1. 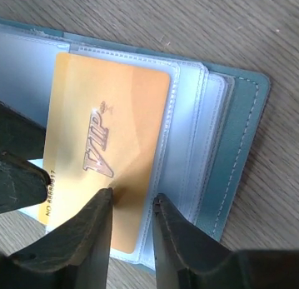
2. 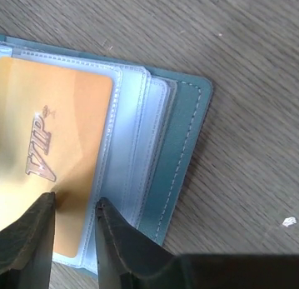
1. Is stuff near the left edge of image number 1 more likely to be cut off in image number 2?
Yes
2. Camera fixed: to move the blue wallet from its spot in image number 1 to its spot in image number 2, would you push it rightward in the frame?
No
